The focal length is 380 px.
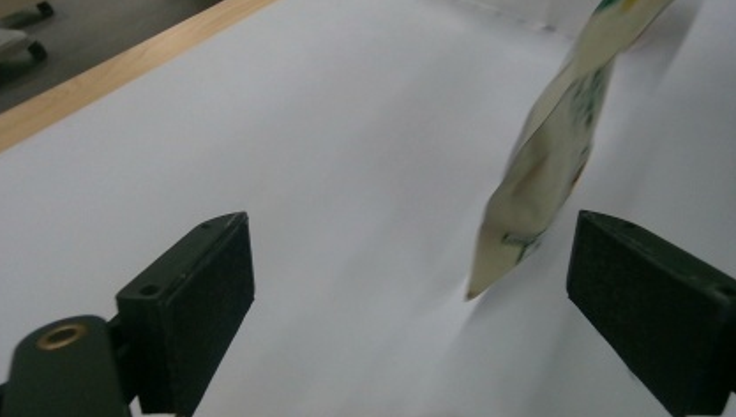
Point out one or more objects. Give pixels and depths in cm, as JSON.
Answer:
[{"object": "packet", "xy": [551, 163], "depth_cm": 13.7}]

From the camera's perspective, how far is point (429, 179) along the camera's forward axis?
0.262 m

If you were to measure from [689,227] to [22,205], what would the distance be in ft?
1.429

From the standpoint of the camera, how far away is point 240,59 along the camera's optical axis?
0.352 metres

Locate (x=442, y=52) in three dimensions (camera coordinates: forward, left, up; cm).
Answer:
(34.8, -6.8, 14.2)

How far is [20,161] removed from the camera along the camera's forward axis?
28.5 cm

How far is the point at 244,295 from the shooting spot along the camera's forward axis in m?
0.091

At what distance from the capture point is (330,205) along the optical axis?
25.2cm

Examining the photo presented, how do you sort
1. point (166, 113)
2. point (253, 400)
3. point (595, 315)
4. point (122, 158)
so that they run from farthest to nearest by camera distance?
point (166, 113) > point (122, 158) > point (253, 400) > point (595, 315)

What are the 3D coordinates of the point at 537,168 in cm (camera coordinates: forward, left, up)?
(13.6, -6.0, 1.4)

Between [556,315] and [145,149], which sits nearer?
[556,315]

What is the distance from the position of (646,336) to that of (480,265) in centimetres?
10.7

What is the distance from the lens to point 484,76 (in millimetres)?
326

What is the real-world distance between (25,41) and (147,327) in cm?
189.5

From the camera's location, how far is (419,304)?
8.29 inches

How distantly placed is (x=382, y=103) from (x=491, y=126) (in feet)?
0.288

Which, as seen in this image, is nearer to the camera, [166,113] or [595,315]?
[595,315]

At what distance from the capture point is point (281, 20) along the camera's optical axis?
1.278 feet
